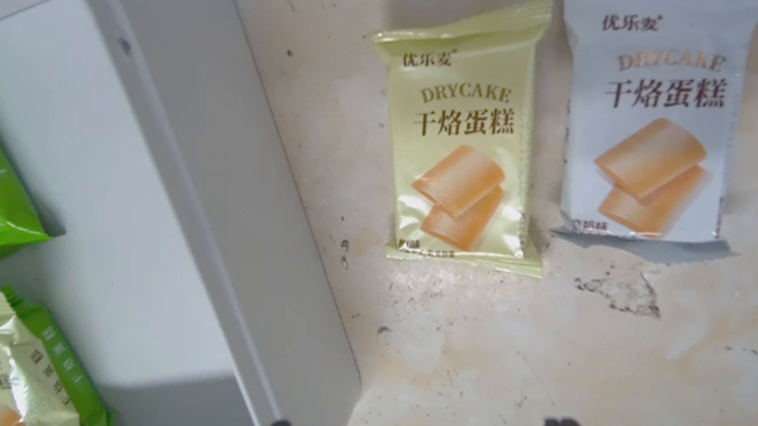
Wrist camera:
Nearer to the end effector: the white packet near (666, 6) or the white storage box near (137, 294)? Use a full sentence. Between the white packet near (666, 6) and the white storage box near (137, 294), the end-of-arm tool is nearest to the white packet.
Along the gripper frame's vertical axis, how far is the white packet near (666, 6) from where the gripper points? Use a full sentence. For the arm to point straight at the white packet near (666, 6), its up/down shift in the gripper frame is 2.4 inches up.
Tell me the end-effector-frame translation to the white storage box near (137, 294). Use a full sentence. The TCP reaches the white storage box near (137, 294) after a tool-frame translation of 4.9 inches left, 2.2 inches down and 3.6 inches forward.
